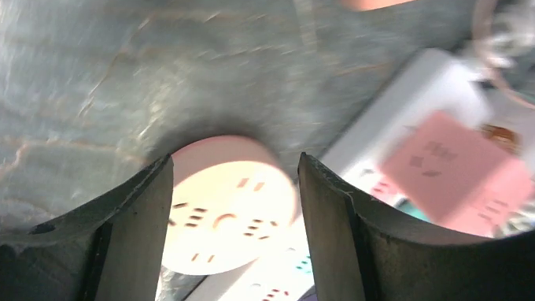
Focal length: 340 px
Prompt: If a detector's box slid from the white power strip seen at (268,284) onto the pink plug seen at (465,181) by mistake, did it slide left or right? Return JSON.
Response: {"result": "right"}

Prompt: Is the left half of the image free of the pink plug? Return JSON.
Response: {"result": "yes"}

